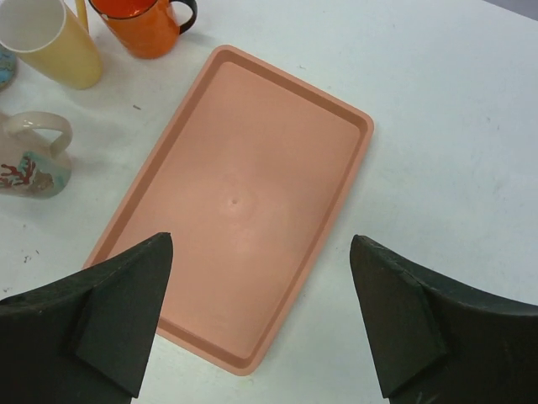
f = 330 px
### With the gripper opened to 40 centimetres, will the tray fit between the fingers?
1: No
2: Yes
2

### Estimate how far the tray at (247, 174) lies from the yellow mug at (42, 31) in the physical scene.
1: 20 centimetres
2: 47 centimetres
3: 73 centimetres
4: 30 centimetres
4

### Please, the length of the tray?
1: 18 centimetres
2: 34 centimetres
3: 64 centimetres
2

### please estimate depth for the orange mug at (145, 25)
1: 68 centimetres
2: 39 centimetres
2

